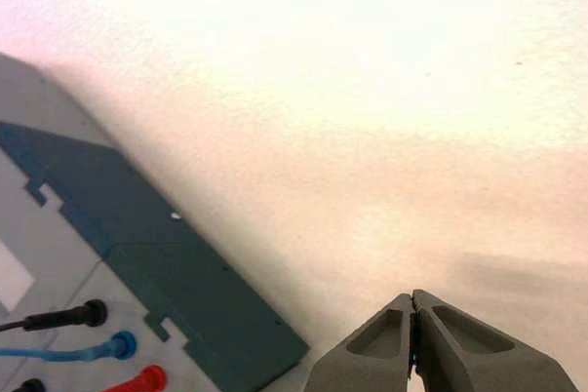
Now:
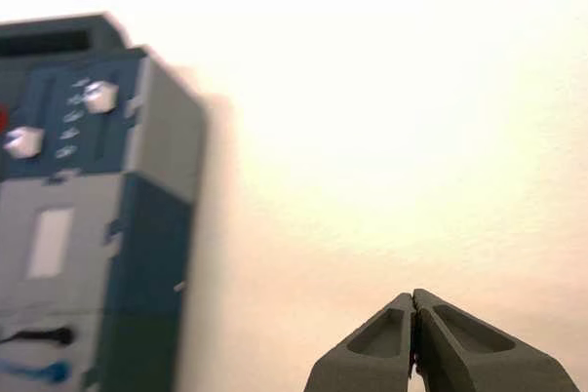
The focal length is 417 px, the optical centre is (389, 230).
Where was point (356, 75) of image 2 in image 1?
out of view
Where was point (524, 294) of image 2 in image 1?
out of view
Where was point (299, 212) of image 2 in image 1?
[294, 142]
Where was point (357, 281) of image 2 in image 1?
[373, 232]
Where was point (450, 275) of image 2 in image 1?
[497, 222]
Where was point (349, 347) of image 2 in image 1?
on the gripper
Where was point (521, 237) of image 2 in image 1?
out of view
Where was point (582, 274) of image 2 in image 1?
out of view
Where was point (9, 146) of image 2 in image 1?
out of view
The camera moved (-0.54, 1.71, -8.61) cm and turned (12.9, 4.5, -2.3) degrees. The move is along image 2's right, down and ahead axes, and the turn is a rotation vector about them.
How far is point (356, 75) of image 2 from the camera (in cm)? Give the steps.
Same point in image 1: out of view, so can't triangulate
Estimated depth ≈ 39.1 cm
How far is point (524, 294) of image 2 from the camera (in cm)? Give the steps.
Same point in image 1: out of view, so can't triangulate
Estimated depth ≈ 32.0 cm
